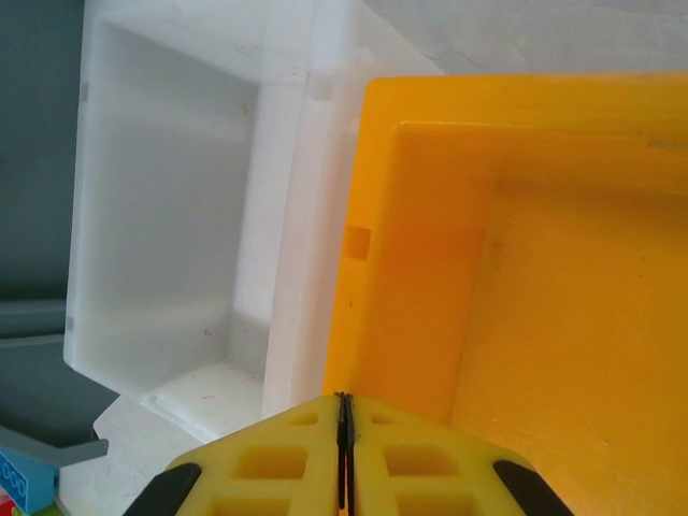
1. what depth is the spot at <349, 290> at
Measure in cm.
approx. 8.9 cm
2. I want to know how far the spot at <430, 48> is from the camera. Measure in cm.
approx. 16.0 cm
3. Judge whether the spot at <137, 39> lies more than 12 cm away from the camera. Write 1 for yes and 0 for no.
1
